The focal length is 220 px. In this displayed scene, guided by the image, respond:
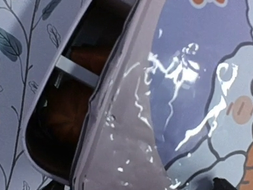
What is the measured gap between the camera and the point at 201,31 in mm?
88

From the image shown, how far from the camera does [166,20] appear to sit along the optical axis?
83 mm

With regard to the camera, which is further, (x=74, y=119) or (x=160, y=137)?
(x=74, y=119)

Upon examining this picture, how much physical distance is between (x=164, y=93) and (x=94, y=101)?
26 millimetres

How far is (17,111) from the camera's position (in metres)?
0.133

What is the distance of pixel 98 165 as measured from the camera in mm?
78

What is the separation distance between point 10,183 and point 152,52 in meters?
0.131

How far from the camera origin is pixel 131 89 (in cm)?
8.0

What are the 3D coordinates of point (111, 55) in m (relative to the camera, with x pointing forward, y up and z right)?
(0.080, 0.014, -0.006)

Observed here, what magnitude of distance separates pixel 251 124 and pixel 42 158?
0.335 feet

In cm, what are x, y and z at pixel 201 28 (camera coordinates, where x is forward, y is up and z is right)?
(8.8, 2.8, 3.2)

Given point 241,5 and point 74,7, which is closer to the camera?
point 241,5

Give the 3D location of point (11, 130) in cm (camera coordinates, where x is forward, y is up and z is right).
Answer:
(13.3, -2.4, -7.5)

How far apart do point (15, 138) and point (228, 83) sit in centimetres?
13.1

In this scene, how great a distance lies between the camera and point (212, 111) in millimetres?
91

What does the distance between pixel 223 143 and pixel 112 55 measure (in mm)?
63

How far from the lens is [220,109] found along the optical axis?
0.093 metres

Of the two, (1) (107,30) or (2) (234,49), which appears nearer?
(2) (234,49)

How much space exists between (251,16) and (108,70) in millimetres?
81

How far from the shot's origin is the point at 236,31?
95mm

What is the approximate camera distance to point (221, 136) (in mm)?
94
